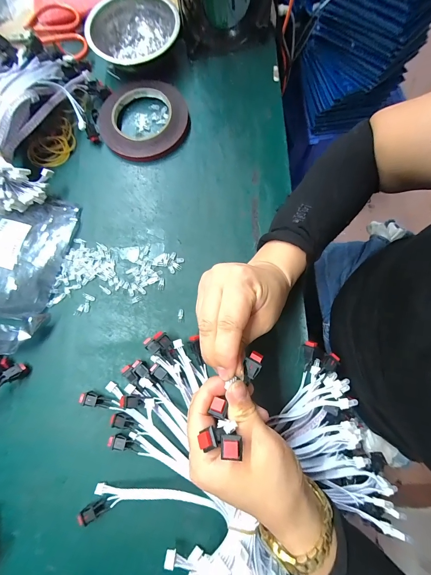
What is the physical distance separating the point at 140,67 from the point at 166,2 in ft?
0.347

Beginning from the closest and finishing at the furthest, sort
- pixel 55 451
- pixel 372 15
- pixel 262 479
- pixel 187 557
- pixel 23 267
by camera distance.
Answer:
pixel 262 479 < pixel 187 557 < pixel 55 451 < pixel 23 267 < pixel 372 15

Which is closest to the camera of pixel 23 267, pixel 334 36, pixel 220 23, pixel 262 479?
pixel 262 479

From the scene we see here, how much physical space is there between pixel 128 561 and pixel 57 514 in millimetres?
84

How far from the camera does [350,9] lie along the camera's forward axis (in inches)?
20.40

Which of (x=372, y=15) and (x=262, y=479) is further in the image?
(x=372, y=15)

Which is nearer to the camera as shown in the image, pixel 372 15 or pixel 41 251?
pixel 41 251

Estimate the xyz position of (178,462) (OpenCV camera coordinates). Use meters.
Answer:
(-0.037, 0.175, 0.254)

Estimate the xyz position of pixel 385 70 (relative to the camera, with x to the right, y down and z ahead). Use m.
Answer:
(0.361, -0.461, 0.540)

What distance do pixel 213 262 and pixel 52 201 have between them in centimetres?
22.9

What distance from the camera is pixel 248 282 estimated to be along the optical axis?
192mm

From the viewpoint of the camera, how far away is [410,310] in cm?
20.7

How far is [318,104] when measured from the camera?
0.655m

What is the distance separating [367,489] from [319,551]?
123 millimetres

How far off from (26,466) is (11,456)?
2.2 cm

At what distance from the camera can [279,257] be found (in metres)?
0.252

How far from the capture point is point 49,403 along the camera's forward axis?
0.927 ft

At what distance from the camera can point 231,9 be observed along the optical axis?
33.5cm

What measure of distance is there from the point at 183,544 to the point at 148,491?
0.219 ft

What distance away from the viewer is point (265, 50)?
0.379 meters

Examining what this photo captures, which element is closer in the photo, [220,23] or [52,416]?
[52,416]

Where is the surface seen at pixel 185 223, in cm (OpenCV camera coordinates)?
(-3.9, -8.1, 32.4)

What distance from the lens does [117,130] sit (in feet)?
1.119
